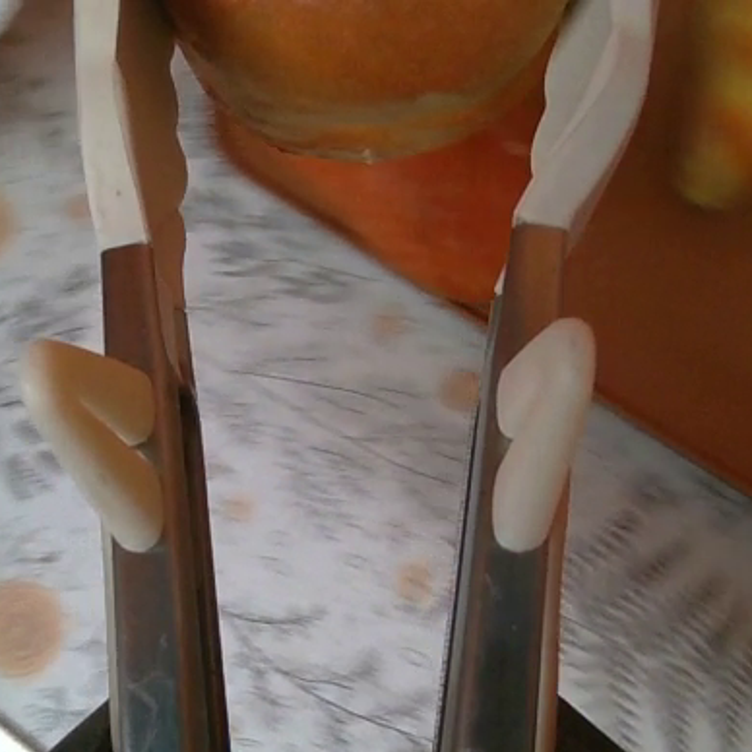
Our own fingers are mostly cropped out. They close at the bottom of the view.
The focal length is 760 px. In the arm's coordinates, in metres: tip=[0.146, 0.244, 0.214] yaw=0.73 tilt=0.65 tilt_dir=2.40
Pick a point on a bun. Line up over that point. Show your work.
Bun: pixel (367, 49)
Where the gripper would land: (363, 646)
Offset right in the image ≈ 0.008 m
Offset up in the image ≈ 0.095 m
Image right, in the arm's axes = (cos(yaw), sin(yaw)) = (cos(0.73), sin(0.73)) = (0.745, 0.667)
Image up, in the arm's axes = (-sin(yaw), cos(yaw)) = (-0.667, 0.745)
Move = offset right × image right + offset up × image up = 0.008 × (0.745, 0.667) + 0.095 × (-0.667, 0.745) = (-0.057, 0.076) m
Goal = tip + move = (0.146, 0.244) + (-0.057, 0.076) = (0.089, 0.320) m
Distance to move = √((-0.057)² + 0.076²) = 0.095 m
Already lined up (within 0.02 m)? 0.095 ≥ 0.02, so no
